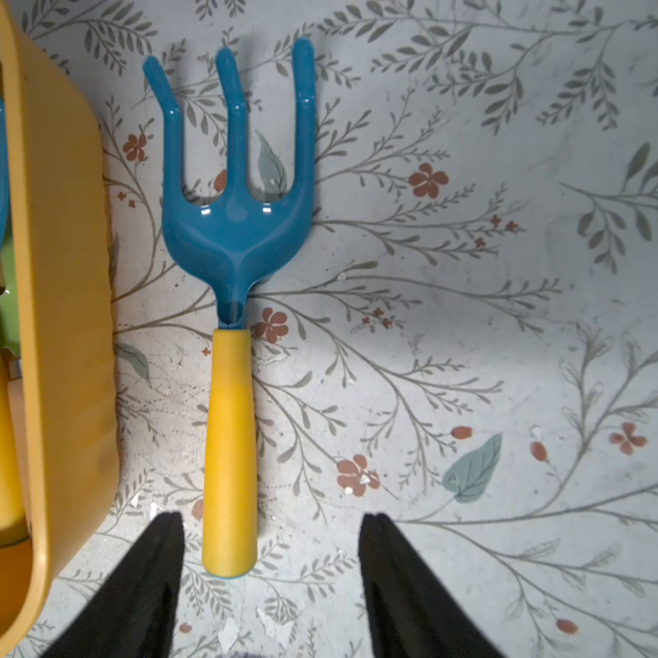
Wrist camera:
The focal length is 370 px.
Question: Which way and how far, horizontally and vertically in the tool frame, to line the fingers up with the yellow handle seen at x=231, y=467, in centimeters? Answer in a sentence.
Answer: To line the gripper up with the yellow handle seen at x=231, y=467 in its own frame, it should move 2.1cm to the left and 3.9cm down.

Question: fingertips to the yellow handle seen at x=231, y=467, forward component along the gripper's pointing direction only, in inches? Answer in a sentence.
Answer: To be level with the yellow handle seen at x=231, y=467, the gripper must still advance 2.3in.

